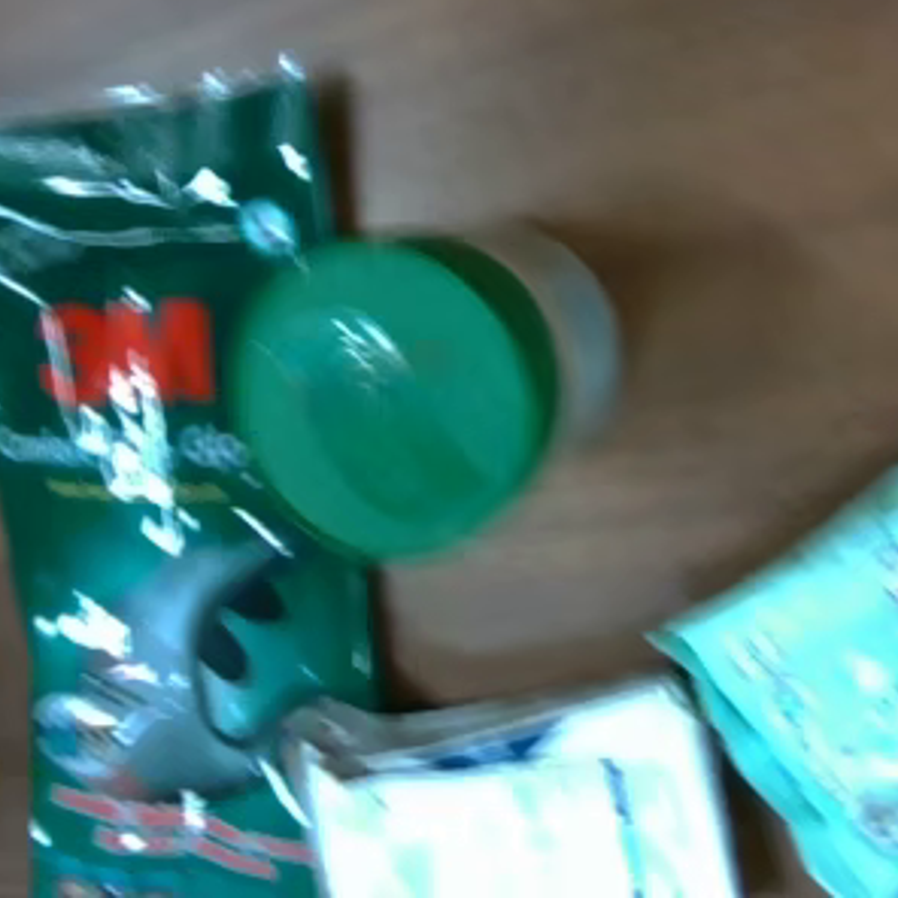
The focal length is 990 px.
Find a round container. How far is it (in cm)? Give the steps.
Position in the image: (426, 350)
Edges: (316, 250), (524, 484)
Size in the image = sqrt((524 - 316)**2 + (484 - 250)**2) = 313 px
Physical size ~ 6.1 cm
Distance = focal length * physical size / size in the image = 990 * 6.1 / 313 = 19.3 cm
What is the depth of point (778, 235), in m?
0.245
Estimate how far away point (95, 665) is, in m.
0.319
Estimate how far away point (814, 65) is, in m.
0.236
